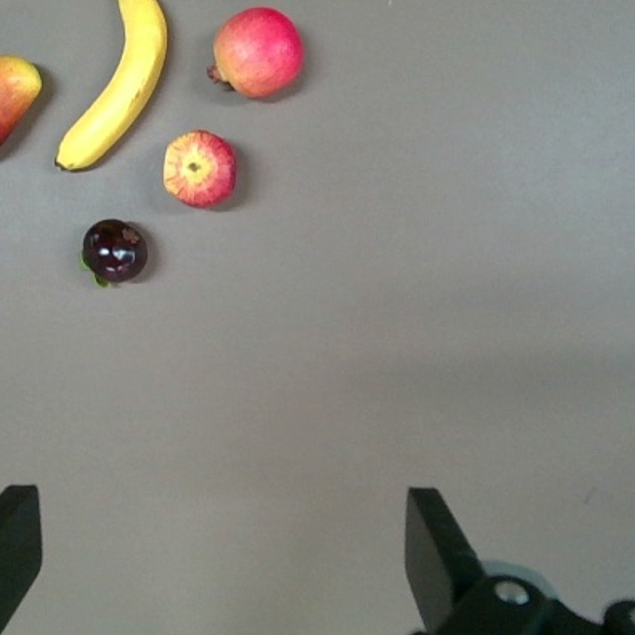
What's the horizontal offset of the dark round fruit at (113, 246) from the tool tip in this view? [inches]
left by 5.0 in
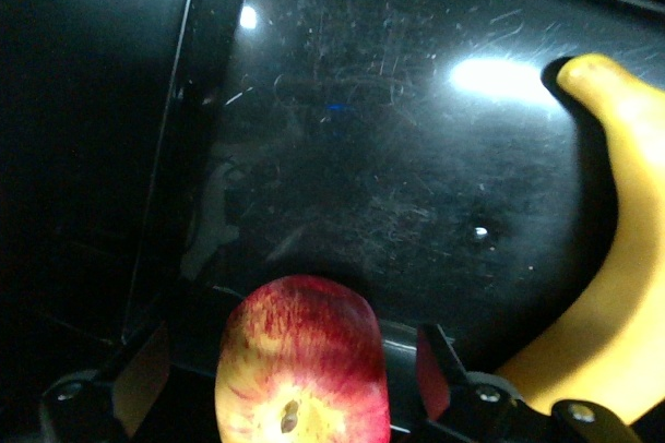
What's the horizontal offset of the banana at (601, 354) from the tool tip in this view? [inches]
right by 4.7 in
